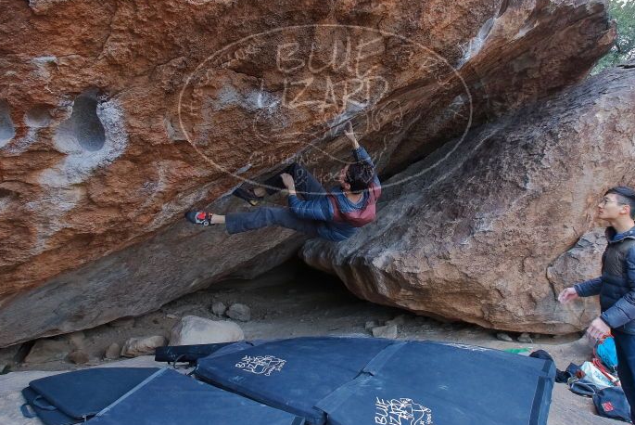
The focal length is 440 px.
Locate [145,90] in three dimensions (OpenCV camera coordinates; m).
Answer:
(-0.92, -0.65, 2.37)

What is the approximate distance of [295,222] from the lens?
3.37 metres

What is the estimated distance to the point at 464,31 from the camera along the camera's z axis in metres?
2.86

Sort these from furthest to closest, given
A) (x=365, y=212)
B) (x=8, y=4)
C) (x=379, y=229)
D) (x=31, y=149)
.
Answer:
(x=379, y=229) → (x=365, y=212) → (x=31, y=149) → (x=8, y=4)

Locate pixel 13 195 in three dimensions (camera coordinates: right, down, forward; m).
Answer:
(-1.65, -0.09, 2.44)

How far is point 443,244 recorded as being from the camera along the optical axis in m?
3.89

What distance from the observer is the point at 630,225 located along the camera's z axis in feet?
7.77

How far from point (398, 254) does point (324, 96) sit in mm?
1760

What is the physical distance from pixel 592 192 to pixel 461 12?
2015 millimetres

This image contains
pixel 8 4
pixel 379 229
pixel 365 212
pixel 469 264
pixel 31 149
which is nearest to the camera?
pixel 8 4

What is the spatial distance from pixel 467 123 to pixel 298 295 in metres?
3.34

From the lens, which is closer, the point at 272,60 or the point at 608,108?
the point at 272,60

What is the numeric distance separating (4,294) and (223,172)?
1675 mm

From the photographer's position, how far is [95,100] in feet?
7.75

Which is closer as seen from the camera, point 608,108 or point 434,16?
point 434,16

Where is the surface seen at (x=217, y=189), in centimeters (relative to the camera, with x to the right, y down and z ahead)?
(-73, -17, 325)

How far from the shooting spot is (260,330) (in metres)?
5.08

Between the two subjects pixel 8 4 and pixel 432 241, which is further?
pixel 432 241

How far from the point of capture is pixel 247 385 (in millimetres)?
2615

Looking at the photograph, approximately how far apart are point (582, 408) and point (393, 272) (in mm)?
1704

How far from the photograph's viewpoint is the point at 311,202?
325cm

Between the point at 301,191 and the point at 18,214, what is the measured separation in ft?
6.15

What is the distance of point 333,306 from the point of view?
569 cm
